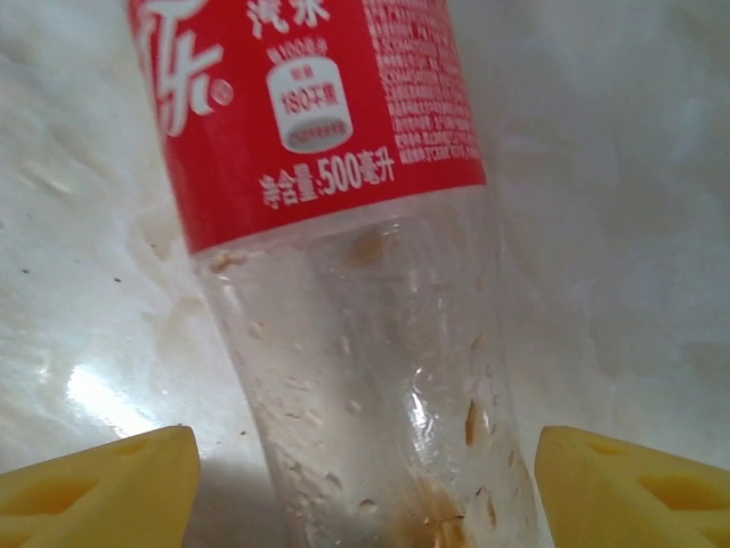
I need to know which of the point at (100, 131) and the point at (327, 128) is farther from the camera.
Looks like the point at (100, 131).
Depth estimate for the point at (705, 26), please. Round it.
The camera is 12 cm from the point at (705, 26).
Give me the depth of the point at (145, 250). Round it.
About 13 cm from the camera.
